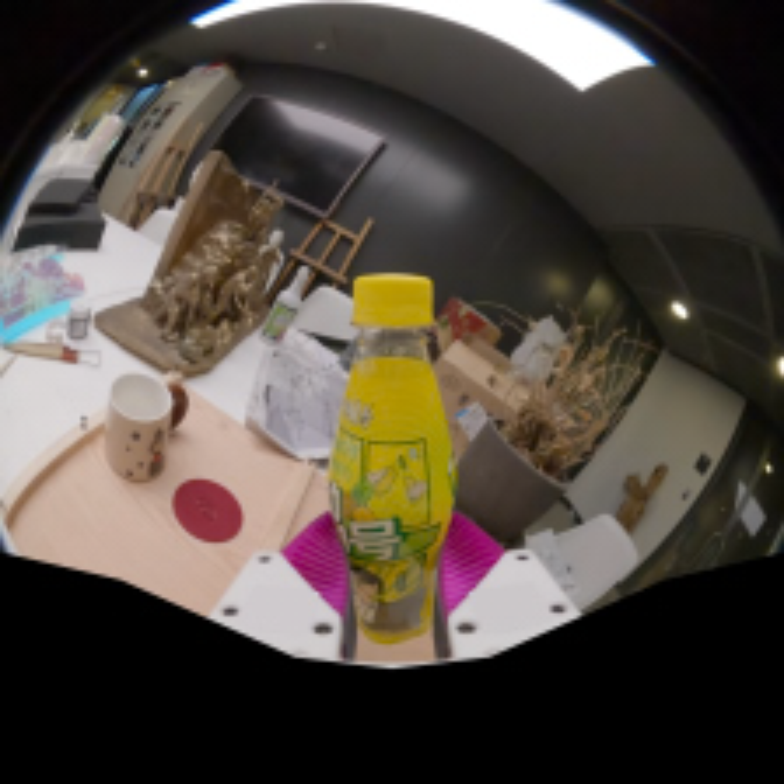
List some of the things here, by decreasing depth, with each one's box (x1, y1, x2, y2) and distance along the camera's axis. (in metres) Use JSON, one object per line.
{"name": "white chair", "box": [290, 287, 357, 343], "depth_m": 1.743}
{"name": "white chair", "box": [525, 514, 640, 609], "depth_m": 0.970}
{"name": "cardboard box", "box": [434, 340, 525, 458], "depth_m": 0.825}
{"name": "bronze relief sculpture", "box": [94, 150, 284, 374], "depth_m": 0.474}
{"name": "red round coaster", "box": [172, 480, 242, 542], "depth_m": 0.287}

